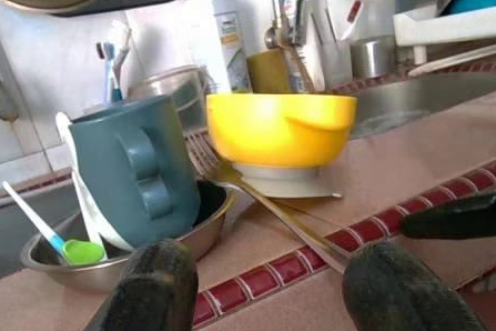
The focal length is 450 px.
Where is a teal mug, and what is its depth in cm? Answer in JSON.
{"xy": [135, 170], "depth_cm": 24.9}
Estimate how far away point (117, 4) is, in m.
0.679
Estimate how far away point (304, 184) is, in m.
0.305
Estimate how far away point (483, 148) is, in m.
0.348
